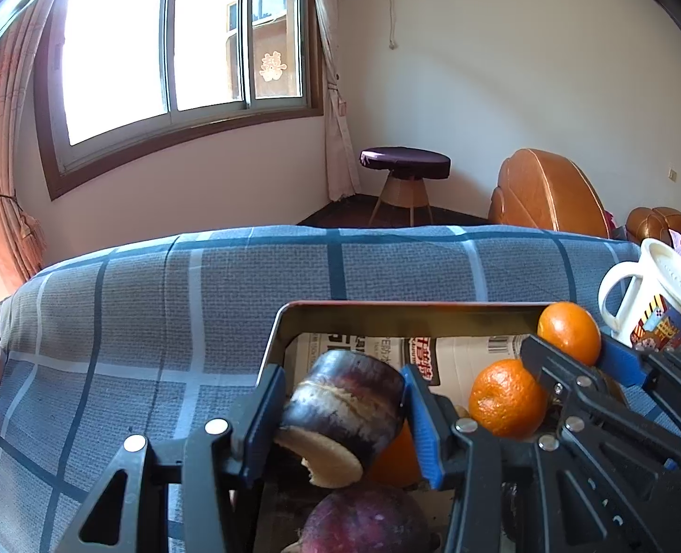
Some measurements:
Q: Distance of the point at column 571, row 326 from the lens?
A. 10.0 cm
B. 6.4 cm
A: A
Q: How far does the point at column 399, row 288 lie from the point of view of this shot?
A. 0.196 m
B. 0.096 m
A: A
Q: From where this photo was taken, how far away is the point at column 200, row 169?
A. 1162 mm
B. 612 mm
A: A
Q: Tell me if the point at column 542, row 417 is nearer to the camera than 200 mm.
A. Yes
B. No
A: A
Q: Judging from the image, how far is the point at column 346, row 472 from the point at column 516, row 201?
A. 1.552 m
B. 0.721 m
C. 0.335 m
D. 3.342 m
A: A
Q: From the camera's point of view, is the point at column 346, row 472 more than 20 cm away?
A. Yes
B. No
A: B
